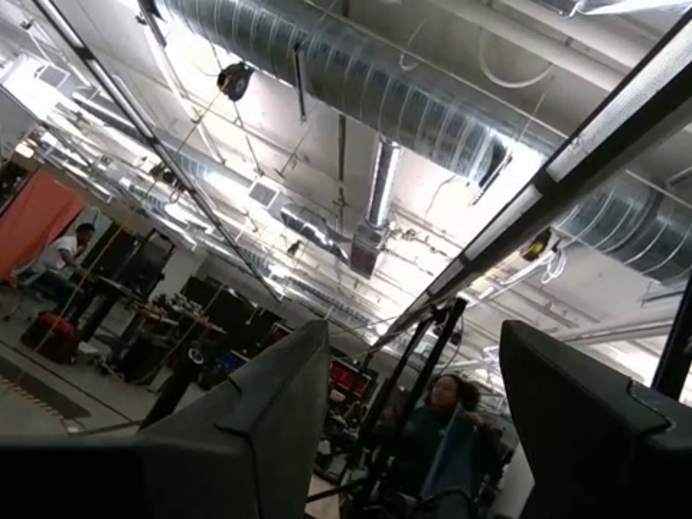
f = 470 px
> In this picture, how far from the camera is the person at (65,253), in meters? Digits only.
5.46
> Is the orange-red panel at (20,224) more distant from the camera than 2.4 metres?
Yes.
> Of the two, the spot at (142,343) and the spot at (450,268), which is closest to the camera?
spot at (450,268)
